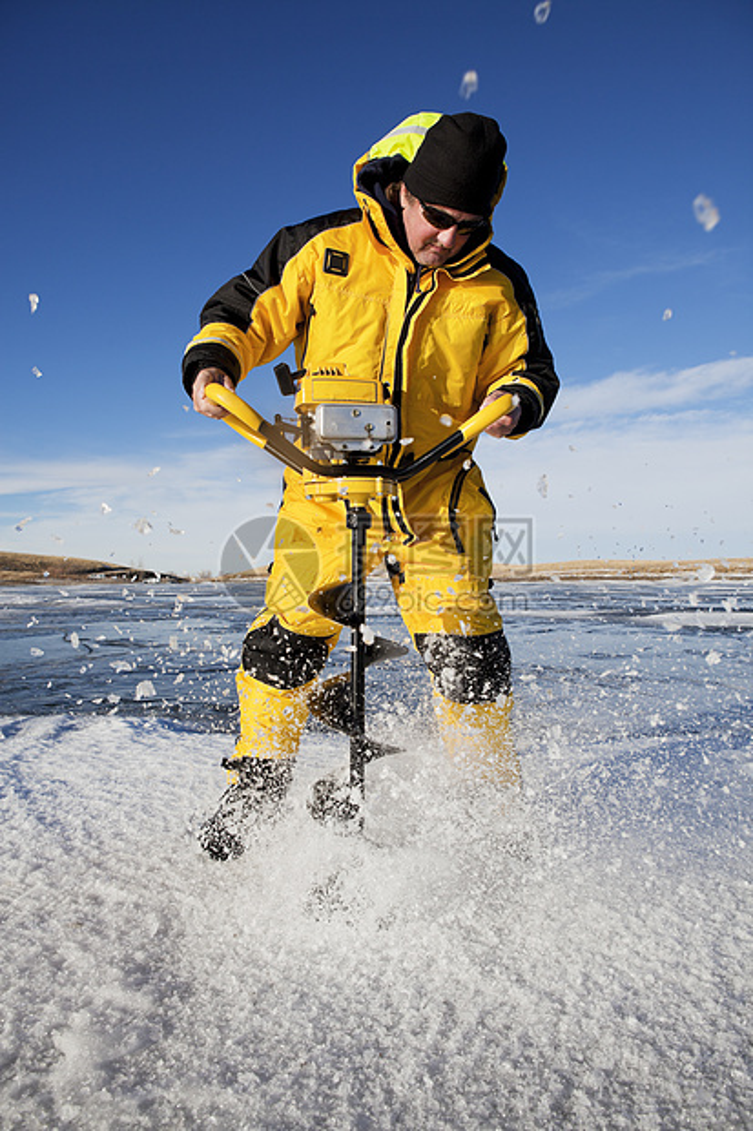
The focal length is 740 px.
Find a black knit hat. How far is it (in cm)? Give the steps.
Pixel: (460, 165)
Endpoints: (429, 203), (493, 119)
Size in pixels = √((493 − 429)² + (203 − 119)²) = 106 px
Physical size ≈ 21.5 cm
Depth = focal length × physical size / size in pixels = 740 × 21.5 / 106 = 150.1 cm
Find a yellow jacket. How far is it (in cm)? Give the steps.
Pixel: (385, 311)
Endpoints: (236, 278), (549, 358)
Size in pixels = √((549 − 236)² + (358 − 278)²) = 323 px
Physical size ≈ 73.4 cm
Depth = focal length × physical size / size in pixels = 740 × 73.4 / 323 = 168.2 cm
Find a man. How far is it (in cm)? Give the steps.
Pixel: (434, 376)
Endpoints: (237, 852), (423, 114)
Size in pixels = √((423 − 237)² + (852 − 114)²) = 761 px
Physical size ≈ 172.4 cm
Depth = focal length × physical size / size in pixels = 740 × 172.4 / 761 = 167.6 cm
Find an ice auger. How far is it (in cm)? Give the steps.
Pixel: (352, 480)
Endpoints: (338, 367), (356, 823)
Size in pixels = √((356 − 338)² + (823 − 367)²) = 456 px
Physical size ≈ 94.8 cm
Depth = focal length × physical size / size in pixels = 740 × 94.8 / 456 = 153.8 cm
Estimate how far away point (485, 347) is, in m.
1.75
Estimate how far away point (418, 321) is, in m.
1.62
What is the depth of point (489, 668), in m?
1.69
